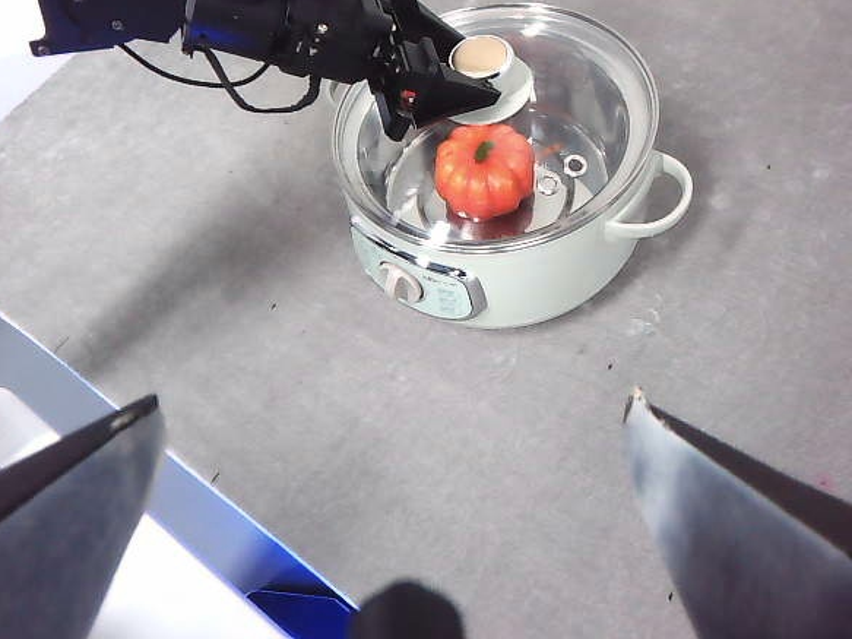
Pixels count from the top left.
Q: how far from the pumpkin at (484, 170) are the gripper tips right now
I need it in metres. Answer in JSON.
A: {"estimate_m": 0.390}
